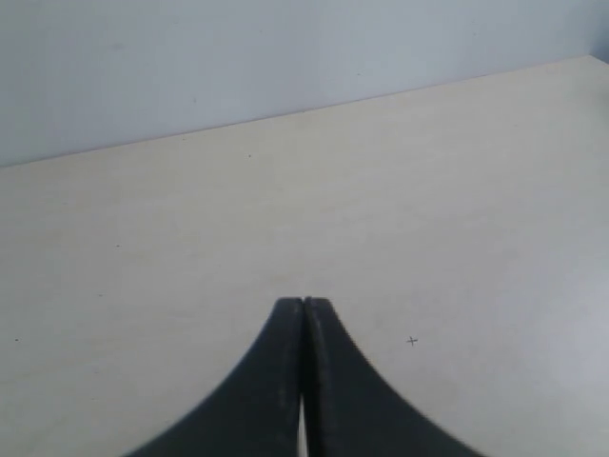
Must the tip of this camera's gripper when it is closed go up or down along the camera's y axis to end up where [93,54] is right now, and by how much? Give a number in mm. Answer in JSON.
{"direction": "up", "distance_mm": 197}

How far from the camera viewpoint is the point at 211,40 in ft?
1.83

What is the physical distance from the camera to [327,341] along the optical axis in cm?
9.3

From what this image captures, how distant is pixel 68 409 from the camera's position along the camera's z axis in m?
0.35

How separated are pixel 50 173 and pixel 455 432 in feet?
1.62

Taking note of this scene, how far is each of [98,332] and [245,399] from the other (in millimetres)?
372

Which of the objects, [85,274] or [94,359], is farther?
[85,274]

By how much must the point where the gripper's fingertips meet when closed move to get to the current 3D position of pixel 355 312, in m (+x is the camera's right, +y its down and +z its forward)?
(0.047, 0.065, 0.310)

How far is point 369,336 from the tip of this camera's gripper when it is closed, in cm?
30.8

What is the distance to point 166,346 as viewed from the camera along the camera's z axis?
0.39 metres

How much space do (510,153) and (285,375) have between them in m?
0.64

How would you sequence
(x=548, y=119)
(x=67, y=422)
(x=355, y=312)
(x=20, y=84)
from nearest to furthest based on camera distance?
(x=67, y=422) → (x=355, y=312) → (x=20, y=84) → (x=548, y=119)

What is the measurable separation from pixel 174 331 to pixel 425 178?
13.89 inches

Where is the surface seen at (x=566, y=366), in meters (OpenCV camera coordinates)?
(0.225, 0.135, 0.403)

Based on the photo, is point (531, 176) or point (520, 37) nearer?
point (531, 176)

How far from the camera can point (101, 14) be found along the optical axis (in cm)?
48.9

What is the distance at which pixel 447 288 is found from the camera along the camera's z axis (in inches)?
18.05

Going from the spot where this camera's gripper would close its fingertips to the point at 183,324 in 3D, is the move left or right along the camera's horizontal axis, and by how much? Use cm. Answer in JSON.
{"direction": "left", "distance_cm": 10.5}

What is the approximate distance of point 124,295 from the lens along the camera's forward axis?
0.43 meters

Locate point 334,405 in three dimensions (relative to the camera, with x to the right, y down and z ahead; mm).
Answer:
(5, 30, 72)

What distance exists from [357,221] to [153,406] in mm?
274

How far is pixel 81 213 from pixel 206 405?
0.49 m

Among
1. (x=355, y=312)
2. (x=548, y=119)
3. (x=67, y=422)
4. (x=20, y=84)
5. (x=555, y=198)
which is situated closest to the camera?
(x=67, y=422)

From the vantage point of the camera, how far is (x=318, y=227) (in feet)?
1.68

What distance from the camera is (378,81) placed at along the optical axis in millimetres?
715

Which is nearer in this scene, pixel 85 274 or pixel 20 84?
pixel 85 274

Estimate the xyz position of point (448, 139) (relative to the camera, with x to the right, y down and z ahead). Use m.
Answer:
(0.205, -0.095, 0.660)
